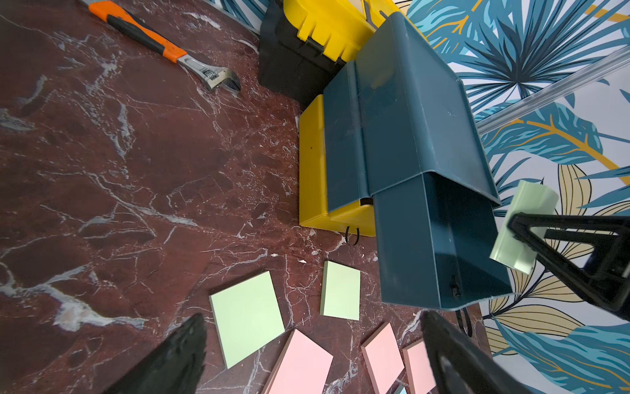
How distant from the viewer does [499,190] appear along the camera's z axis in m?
0.723

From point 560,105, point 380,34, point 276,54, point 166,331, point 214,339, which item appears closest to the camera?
point 166,331

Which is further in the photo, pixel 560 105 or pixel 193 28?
pixel 560 105

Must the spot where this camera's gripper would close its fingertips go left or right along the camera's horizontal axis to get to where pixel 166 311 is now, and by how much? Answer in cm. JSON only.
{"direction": "left", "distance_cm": 15.9}

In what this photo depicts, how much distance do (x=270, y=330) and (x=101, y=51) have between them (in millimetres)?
388

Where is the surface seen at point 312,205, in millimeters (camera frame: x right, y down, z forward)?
(-2, 13, 333)

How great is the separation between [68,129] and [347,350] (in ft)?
1.481

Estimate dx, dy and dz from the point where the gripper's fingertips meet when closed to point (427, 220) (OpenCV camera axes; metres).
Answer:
(0.099, -0.031, 0.098)

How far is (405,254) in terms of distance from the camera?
0.669 ft

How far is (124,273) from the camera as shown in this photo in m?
0.224

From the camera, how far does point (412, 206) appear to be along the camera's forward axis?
20.7 cm

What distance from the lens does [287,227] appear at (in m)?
0.354

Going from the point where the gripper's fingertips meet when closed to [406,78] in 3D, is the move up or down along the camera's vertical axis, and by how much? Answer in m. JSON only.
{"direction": "up", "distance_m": 0.169}

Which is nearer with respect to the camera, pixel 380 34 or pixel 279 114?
pixel 380 34

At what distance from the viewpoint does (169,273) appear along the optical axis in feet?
0.811

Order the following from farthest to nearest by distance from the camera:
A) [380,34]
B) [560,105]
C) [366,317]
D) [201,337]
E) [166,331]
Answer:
1. [560,105]
2. [366,317]
3. [380,34]
4. [166,331]
5. [201,337]

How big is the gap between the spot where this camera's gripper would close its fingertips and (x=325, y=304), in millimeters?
271

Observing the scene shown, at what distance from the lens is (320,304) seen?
35.0 cm

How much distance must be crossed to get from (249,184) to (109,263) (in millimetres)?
176

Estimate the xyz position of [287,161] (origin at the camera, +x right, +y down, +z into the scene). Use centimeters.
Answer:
(-4.7, -5.8, 39.0)

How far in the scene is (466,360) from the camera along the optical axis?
0.068 metres

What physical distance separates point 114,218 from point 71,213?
1.27 inches

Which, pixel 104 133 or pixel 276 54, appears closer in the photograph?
pixel 104 133

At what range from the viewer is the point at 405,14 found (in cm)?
46.2

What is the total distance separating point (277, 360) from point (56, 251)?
26.0 centimetres

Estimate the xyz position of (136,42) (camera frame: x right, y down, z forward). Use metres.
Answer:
(-0.239, -0.195, 0.297)

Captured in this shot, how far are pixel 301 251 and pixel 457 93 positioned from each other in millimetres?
335
